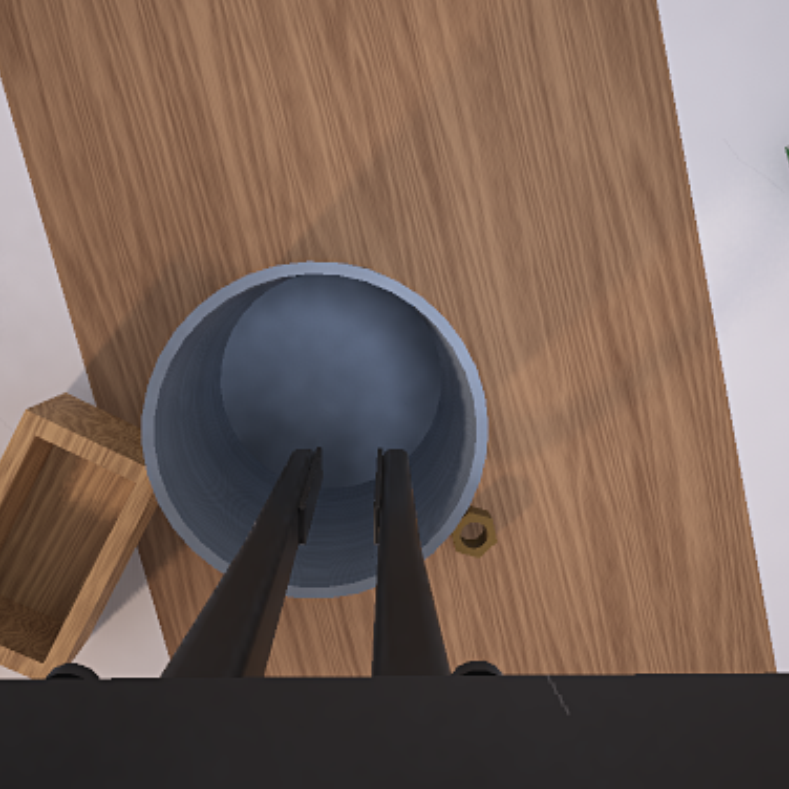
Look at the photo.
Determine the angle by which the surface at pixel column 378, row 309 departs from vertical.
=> 90 deg
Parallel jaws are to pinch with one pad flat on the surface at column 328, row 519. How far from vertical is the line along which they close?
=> 90 deg
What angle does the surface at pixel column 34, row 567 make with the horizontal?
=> 0 deg
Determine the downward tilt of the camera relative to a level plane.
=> 79 deg
